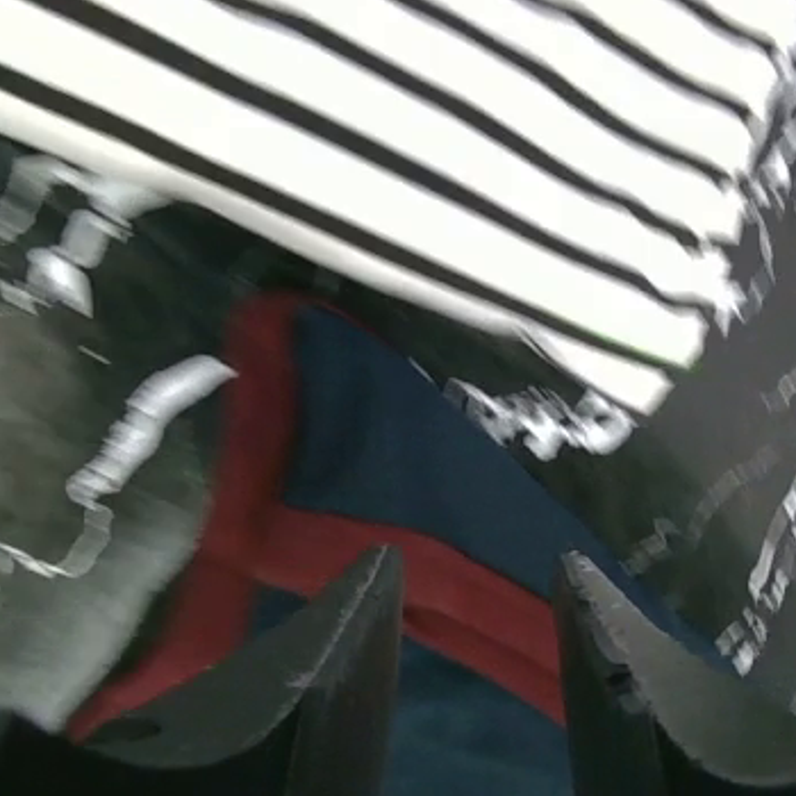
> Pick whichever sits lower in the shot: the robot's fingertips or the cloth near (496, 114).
the robot's fingertips
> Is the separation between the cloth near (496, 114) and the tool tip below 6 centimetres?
no
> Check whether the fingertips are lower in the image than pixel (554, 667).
no
